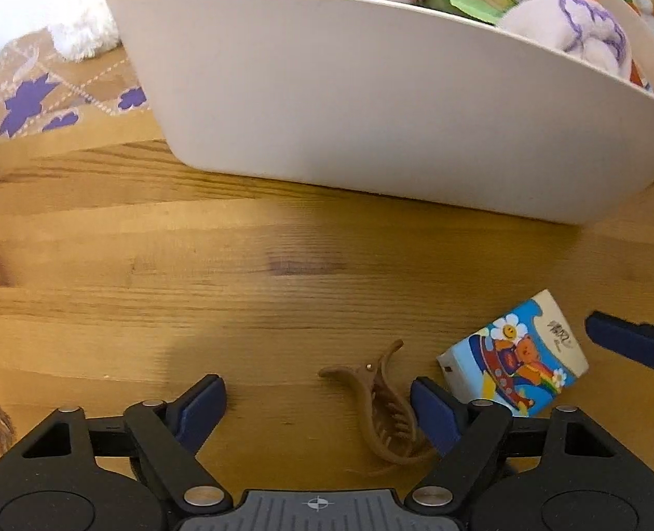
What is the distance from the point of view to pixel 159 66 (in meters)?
0.13

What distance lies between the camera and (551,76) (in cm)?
11.0

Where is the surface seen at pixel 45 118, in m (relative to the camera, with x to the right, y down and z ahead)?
(-0.210, -0.117, 0.217)

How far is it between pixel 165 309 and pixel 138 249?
38 mm

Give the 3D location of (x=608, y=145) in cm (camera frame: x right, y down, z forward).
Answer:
(13.2, -6.1, 14.1)

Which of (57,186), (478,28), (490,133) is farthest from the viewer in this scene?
(57,186)

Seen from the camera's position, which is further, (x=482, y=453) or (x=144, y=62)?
(x=144, y=62)

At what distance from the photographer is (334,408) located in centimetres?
17.5

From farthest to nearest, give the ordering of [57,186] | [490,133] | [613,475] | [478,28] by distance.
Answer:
[57,186] → [490,133] → [478,28] → [613,475]

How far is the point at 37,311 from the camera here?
161mm

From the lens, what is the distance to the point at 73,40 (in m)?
0.22

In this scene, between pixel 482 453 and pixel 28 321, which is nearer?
pixel 482 453

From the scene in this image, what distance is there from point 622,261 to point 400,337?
0.700 feet

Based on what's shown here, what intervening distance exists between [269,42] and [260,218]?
0.11m

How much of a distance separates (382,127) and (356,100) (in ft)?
0.06

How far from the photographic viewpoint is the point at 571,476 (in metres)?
0.06

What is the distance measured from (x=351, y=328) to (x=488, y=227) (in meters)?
0.12

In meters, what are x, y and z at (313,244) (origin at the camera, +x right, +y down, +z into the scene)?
(-0.007, -0.011, 0.211)

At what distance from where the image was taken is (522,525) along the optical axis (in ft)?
0.15

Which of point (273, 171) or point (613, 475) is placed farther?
point (273, 171)

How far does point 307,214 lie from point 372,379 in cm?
9.8

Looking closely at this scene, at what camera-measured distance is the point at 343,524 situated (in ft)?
0.17

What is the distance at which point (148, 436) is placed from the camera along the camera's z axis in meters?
0.08
